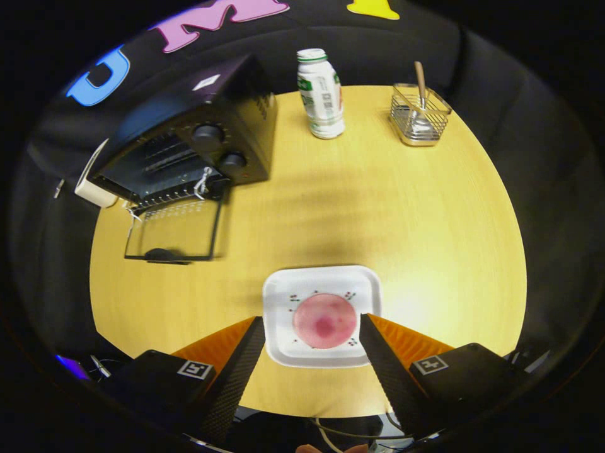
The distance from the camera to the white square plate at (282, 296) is 10.6 in.
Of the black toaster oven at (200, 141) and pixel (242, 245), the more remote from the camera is pixel (242, 245).
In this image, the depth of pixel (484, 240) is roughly 9.0 in.
